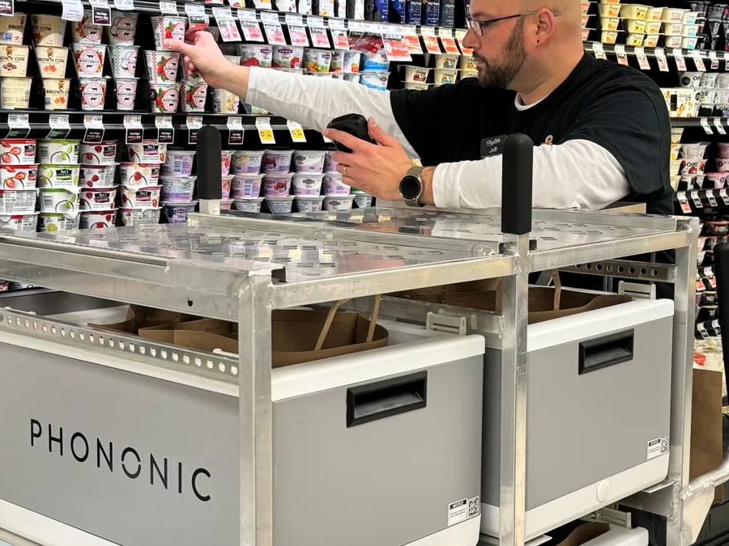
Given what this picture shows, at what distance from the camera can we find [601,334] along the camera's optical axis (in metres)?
1.37

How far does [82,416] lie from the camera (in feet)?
3.93

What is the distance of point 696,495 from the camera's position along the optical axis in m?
1.63

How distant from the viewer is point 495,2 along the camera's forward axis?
2.26m

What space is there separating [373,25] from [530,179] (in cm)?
212

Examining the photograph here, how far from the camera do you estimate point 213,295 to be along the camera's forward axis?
0.98 m

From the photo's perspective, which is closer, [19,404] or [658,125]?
[19,404]

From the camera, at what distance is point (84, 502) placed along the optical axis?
1.21 m

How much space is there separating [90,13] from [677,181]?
2824mm

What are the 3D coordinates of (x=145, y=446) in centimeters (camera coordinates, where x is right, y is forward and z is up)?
(-24, 112, -19)

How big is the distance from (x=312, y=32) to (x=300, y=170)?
463 millimetres

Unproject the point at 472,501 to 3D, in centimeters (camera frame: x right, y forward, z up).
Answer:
(14, 125, -29)

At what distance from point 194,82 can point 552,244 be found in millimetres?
1872

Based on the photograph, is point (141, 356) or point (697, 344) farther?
point (697, 344)

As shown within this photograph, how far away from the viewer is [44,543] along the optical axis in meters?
1.27

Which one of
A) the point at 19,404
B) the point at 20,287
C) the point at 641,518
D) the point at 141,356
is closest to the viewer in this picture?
the point at 141,356

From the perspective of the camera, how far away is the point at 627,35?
4.18m

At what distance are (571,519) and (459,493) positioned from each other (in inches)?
8.9

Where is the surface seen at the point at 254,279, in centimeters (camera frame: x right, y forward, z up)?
(-10, 94, -1)

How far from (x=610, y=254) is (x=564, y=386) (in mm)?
211

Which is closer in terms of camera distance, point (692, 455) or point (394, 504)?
point (394, 504)

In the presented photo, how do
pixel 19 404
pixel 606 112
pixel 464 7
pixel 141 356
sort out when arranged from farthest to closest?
1. pixel 464 7
2. pixel 606 112
3. pixel 19 404
4. pixel 141 356

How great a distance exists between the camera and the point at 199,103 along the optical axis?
3.01 metres
